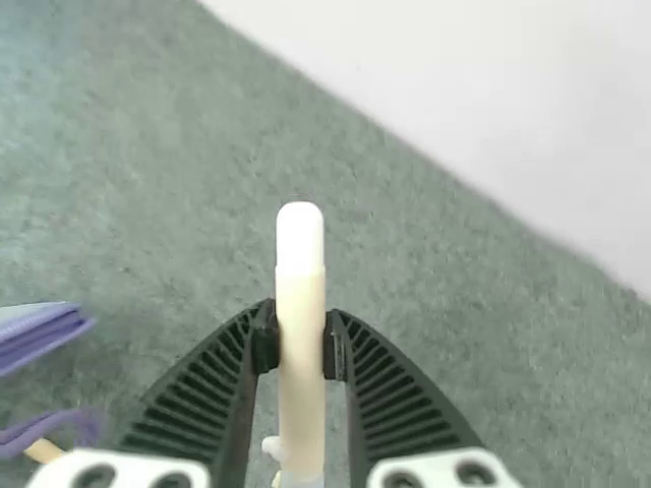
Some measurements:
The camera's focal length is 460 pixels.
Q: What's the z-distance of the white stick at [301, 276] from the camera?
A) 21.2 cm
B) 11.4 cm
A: B
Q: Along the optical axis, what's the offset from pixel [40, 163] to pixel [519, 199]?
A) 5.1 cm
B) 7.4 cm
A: B
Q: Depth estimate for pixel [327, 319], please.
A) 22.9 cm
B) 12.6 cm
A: B
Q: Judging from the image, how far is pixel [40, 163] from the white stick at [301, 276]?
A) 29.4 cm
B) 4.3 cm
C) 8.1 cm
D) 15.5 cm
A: A
